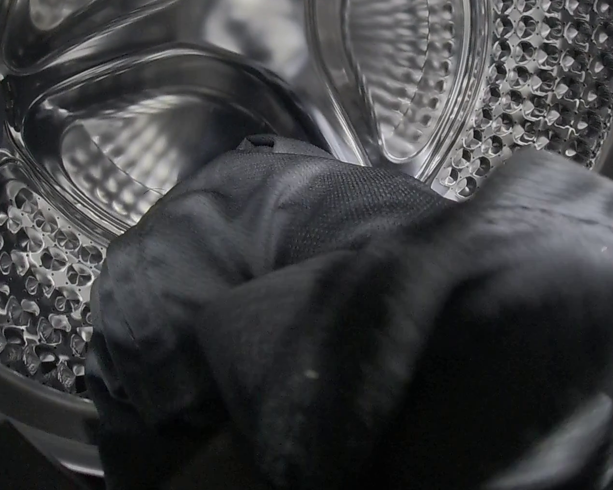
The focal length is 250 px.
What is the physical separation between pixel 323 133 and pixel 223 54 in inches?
4.45

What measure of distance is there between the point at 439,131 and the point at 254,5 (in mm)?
238

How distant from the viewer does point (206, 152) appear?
0.244 metres

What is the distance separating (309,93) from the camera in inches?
7.83

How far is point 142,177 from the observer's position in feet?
0.796

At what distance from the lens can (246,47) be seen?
0.540ft

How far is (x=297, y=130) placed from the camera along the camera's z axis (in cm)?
22.0

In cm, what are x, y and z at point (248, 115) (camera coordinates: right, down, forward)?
(-5.5, -11.4, 20.9)

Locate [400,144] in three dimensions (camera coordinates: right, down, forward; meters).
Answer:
(0.109, -0.119, 0.267)

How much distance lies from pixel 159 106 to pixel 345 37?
173 mm

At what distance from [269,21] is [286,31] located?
0.016m

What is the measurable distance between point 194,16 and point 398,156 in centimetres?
25.1

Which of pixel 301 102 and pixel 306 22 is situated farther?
pixel 301 102

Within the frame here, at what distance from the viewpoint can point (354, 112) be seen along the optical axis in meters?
0.223

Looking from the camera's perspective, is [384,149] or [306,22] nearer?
[306,22]

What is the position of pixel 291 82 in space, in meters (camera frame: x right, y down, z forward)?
(-0.017, -0.138, 0.190)

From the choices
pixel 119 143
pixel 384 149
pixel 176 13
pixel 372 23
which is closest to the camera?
pixel 176 13

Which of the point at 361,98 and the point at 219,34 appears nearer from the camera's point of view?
the point at 219,34

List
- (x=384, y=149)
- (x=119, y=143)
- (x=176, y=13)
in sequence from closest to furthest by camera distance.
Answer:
(x=176, y=13), (x=119, y=143), (x=384, y=149)

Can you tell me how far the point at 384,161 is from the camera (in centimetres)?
27.1

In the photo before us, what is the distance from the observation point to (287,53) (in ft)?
0.565

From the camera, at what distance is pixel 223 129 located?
0.223 meters

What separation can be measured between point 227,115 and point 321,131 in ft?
0.290
